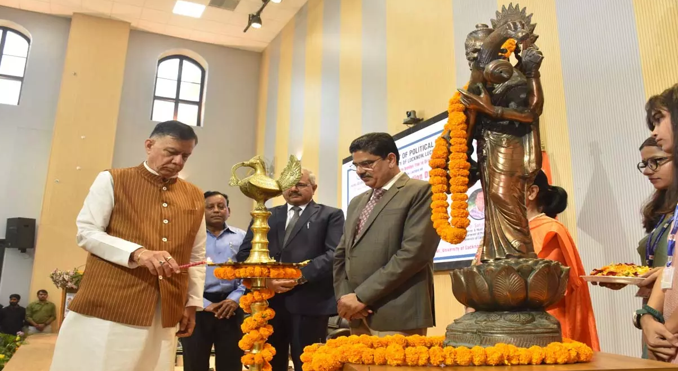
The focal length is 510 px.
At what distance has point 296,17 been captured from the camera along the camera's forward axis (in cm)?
842

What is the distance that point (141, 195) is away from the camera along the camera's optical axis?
208 centimetres

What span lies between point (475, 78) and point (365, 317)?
1065 millimetres

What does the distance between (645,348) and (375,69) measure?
438cm

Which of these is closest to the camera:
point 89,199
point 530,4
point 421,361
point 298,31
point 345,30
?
point 421,361

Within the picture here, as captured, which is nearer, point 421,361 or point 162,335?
point 421,361

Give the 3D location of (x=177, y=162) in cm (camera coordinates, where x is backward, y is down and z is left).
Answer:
(-214, -10, 68)

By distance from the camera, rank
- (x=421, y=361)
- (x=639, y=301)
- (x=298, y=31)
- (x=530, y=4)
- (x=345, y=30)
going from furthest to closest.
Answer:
(x=298, y=31), (x=345, y=30), (x=530, y=4), (x=639, y=301), (x=421, y=361)

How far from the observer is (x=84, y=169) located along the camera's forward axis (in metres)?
8.47

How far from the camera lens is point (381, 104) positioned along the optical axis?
544 cm

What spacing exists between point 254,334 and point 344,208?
4.17 meters

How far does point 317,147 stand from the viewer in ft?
22.6

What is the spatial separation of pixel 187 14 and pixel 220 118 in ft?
6.35

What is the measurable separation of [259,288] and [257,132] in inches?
325

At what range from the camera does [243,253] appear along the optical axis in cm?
312

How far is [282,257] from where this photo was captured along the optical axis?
295 centimetres

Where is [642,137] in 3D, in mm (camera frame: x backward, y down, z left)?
(-2690, -249, -1587)

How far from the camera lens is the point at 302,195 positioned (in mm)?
3060

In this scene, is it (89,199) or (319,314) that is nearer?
(89,199)

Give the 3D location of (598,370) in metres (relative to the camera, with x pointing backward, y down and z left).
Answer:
(-1.04, 0.37, -0.53)

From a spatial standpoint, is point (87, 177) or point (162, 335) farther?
point (87, 177)

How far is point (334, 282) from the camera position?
2.41 m

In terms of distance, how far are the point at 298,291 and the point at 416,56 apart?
2933 mm
